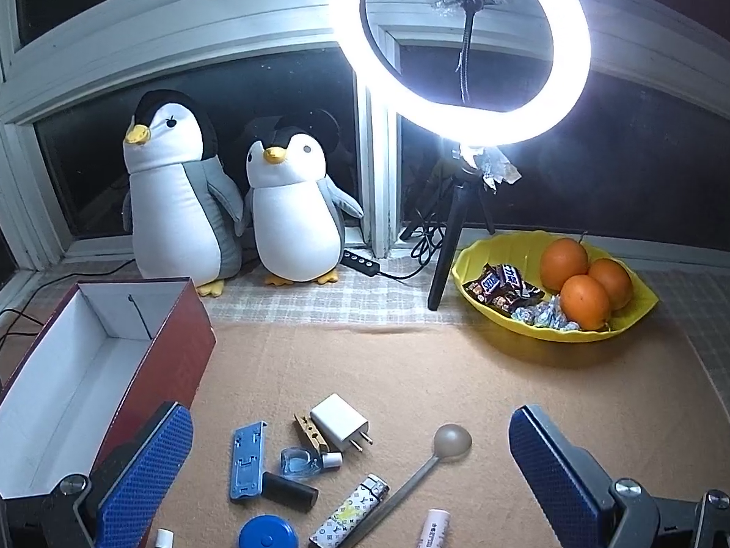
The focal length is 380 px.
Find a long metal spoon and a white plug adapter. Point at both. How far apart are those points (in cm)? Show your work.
Long metal spoon: pixel (451, 441), depth ≈ 32.8 cm
White plug adapter: pixel (339, 422), depth ≈ 33.5 cm
Difference across the image ≈ 10.7 cm
Depth difference = 33.5 - 32.8 = 0.7 cm
Total distance = √(difference across the image² + depth difference²) = √(10.7² + 0.7²) = 10.7 cm
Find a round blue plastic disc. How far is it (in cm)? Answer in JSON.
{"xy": [267, 540], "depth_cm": 25.5}
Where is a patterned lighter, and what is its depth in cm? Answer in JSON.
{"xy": [369, 493], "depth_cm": 29.1}
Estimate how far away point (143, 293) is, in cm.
40.1
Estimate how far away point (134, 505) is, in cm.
7.1
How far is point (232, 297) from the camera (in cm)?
52.3
